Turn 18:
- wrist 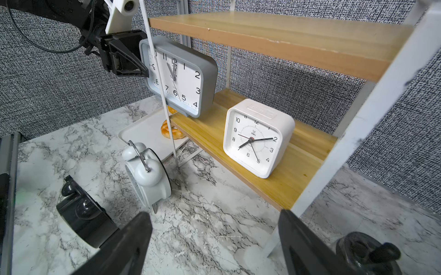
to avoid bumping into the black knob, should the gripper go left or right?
left
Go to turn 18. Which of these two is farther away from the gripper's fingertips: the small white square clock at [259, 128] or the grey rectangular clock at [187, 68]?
the grey rectangular clock
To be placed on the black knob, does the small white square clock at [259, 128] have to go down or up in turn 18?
down
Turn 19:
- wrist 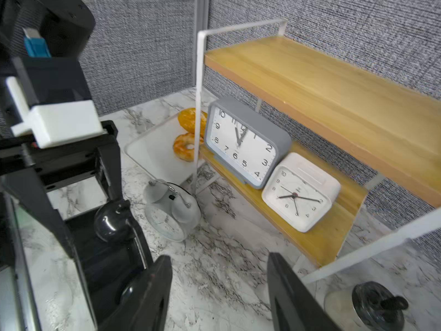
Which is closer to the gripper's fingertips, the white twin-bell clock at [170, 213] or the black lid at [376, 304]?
the white twin-bell clock
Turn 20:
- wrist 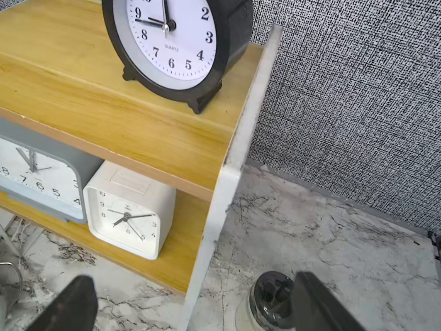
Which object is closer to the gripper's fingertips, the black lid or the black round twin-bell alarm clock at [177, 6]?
the black round twin-bell alarm clock
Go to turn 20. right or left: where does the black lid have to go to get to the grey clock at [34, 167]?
left
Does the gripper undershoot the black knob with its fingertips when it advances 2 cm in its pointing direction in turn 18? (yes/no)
yes
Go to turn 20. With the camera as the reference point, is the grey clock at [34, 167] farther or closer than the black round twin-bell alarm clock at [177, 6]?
farther
